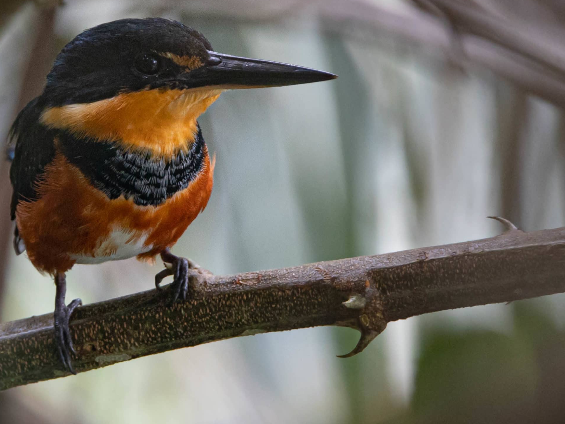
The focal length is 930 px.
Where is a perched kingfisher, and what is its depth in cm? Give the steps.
Location: (122, 150)
Edge pixels: (54, 339), (196, 33)
Span in the image = √((196 − 54)² + (339 − 33)²) = 337 px
Real span ≈ 6.9 cm
Distance = focal length × real span / span in the image = 930 × 6.9 / 337 = 19.0 cm
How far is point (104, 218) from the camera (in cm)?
19.1
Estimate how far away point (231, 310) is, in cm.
17.5
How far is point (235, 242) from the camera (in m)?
0.258
